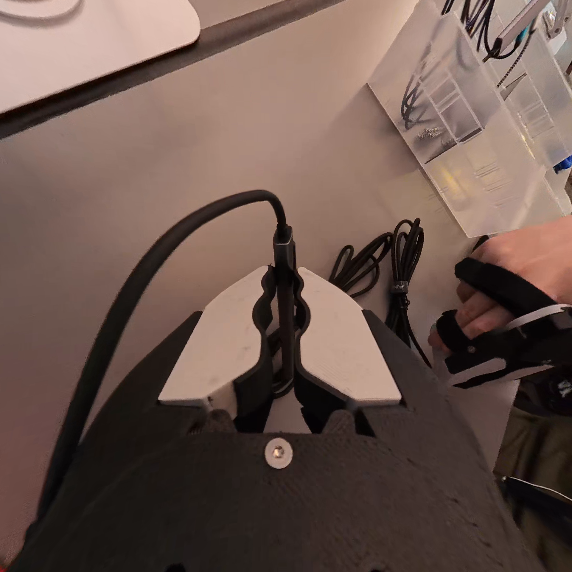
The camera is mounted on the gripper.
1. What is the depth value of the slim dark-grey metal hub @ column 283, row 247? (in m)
0.122 m
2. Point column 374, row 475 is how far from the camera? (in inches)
1.8 in
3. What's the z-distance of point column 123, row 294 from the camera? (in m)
0.063 m
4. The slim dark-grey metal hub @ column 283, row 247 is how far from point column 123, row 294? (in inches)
3.0 in
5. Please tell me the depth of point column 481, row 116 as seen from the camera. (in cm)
25.9 cm
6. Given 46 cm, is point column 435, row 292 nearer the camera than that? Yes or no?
yes
